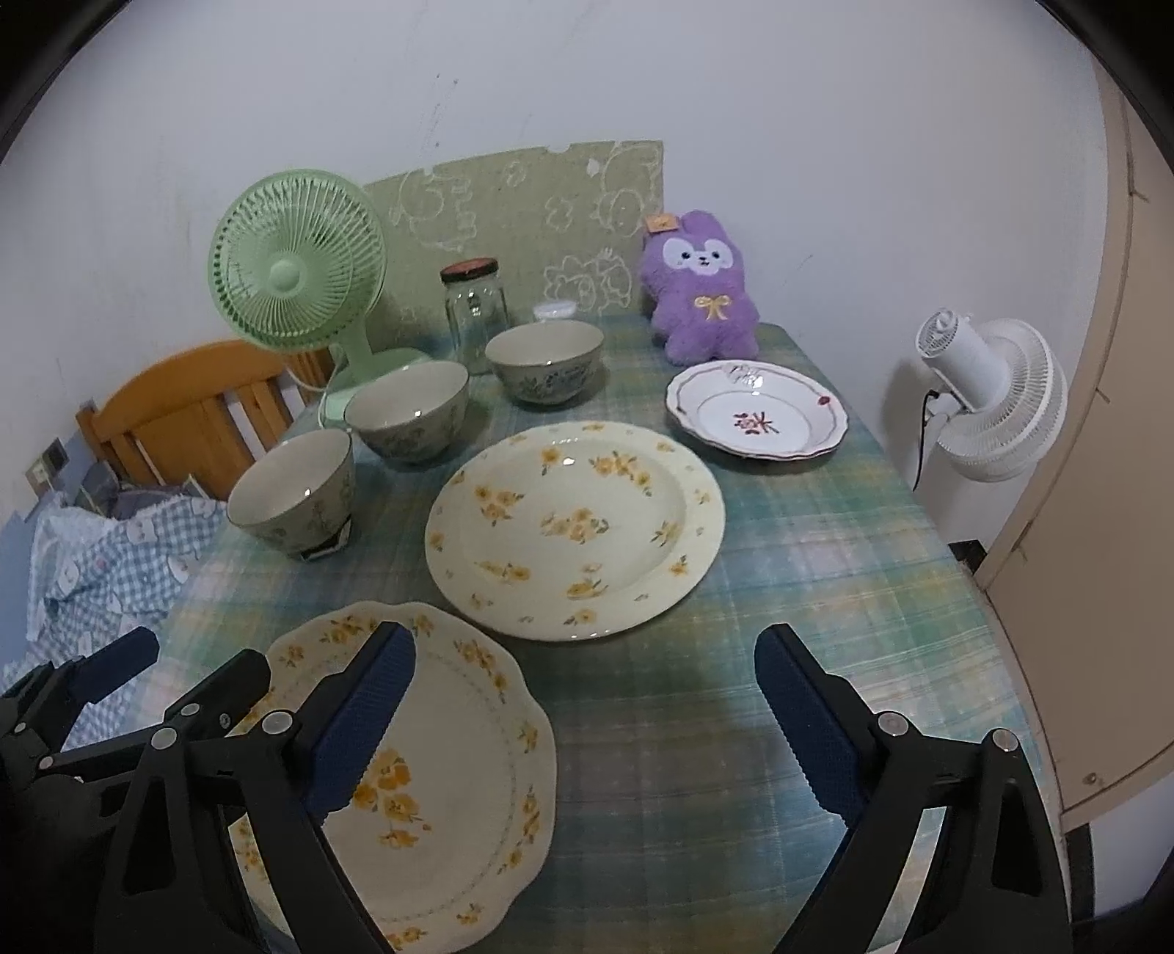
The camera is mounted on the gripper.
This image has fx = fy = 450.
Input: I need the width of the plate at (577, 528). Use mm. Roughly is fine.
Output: 198 mm.
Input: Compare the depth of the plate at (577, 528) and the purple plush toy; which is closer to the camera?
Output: The plate.
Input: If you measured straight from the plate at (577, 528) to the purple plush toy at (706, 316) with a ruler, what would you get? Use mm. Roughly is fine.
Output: 316 mm.
